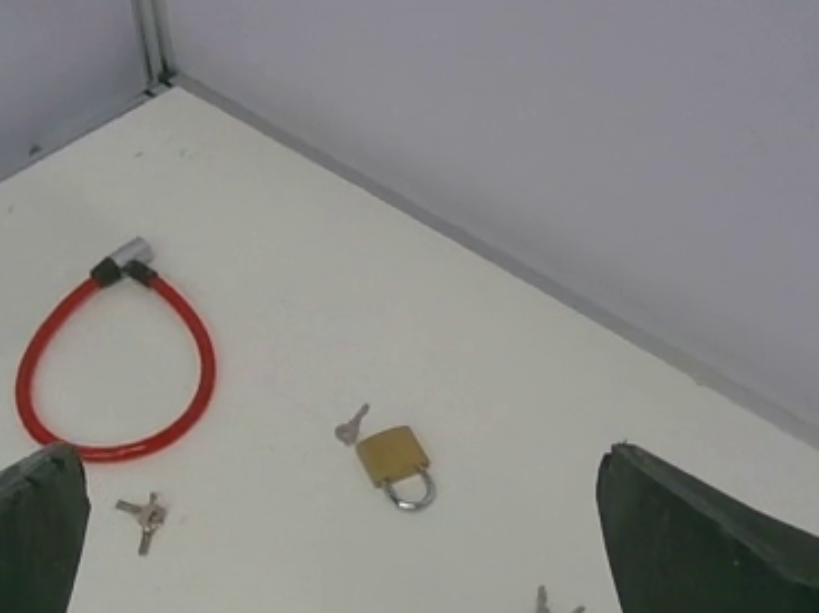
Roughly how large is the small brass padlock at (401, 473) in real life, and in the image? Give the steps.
Real size ~ 6.8 cm
Edges: (381, 433), (419, 509)
Apparent size = sqrt((419 - 381)**2 + (509 - 433)**2) = 85 px
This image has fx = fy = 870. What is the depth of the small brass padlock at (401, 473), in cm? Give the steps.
Depth = focal length * real size / apparent size = 870 * 6.8 / 85 = 69.6 cm
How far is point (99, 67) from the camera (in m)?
1.043
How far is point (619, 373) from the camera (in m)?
0.776
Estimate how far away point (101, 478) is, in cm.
69.2
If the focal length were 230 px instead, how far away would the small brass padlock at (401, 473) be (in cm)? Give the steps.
Depth = focal length * real size / apparent size = 230 * 6.8 / 85 = 18.4 cm
